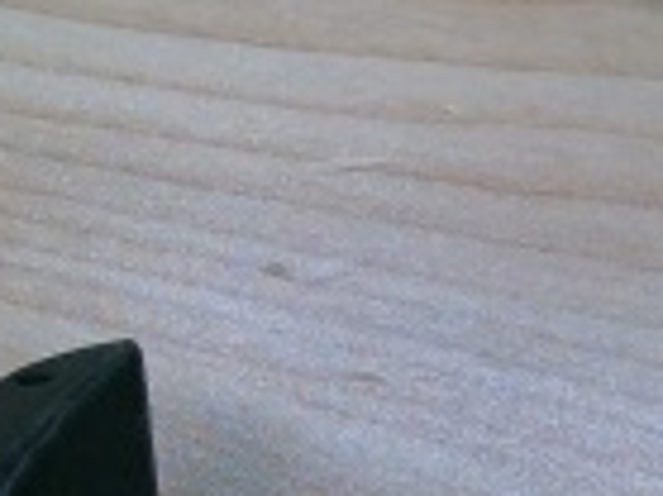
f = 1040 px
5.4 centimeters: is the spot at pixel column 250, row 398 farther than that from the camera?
yes
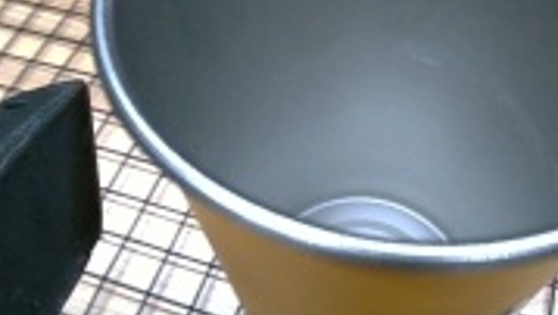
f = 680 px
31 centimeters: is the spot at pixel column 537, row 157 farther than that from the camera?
no
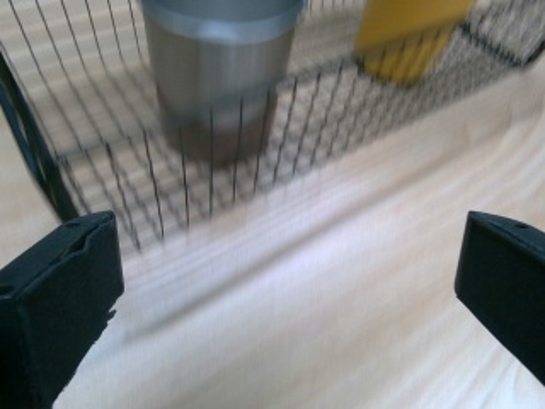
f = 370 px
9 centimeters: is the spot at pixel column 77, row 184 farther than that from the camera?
yes
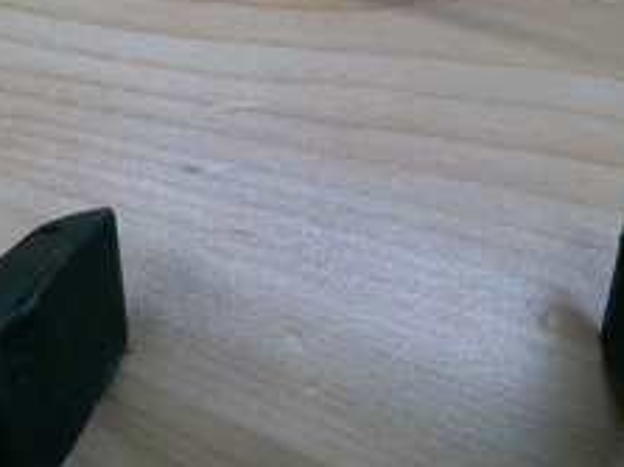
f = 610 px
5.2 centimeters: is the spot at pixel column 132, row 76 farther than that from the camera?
yes
